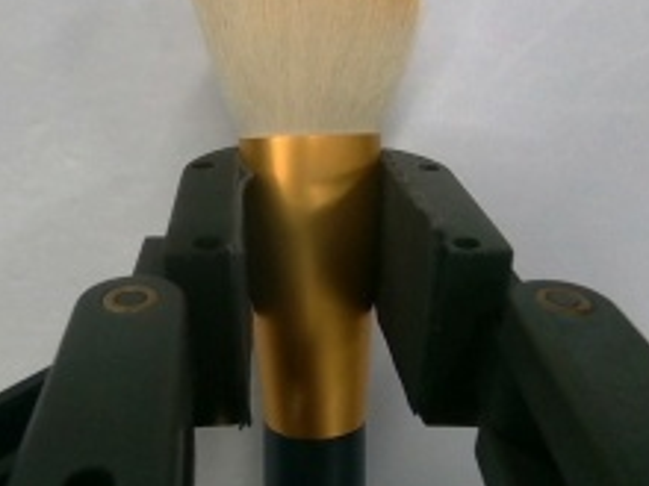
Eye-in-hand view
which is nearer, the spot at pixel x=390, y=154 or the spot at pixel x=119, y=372 In the comparison between the spot at pixel x=390, y=154 and the spot at pixel x=119, y=372, the closer to the camera is the spot at pixel x=119, y=372.
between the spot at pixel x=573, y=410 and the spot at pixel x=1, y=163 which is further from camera Between the spot at pixel x=573, y=410 and the spot at pixel x=1, y=163, the one lying at greater depth is the spot at pixel x=1, y=163.
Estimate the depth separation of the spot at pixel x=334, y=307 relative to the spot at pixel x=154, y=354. The distance from the camera to the spot at pixel x=334, y=307 exceeds that to the spot at pixel x=154, y=354 by 36 mm.
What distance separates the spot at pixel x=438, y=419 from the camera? Measured from the camera, the spot at pixel x=438, y=419 is 92 mm away.
